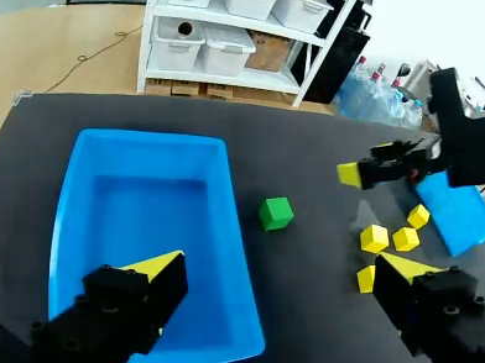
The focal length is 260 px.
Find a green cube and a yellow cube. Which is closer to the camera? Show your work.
Green cube: pixel (276, 214), depth ≈ 31.2 cm
Yellow cube: pixel (375, 235), depth ≈ 34.5 cm
Compare the depths: 31.2 < 34.5
Closer to the camera: green cube
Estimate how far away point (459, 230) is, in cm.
41.1
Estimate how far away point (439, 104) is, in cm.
19.9
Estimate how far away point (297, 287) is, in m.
0.285
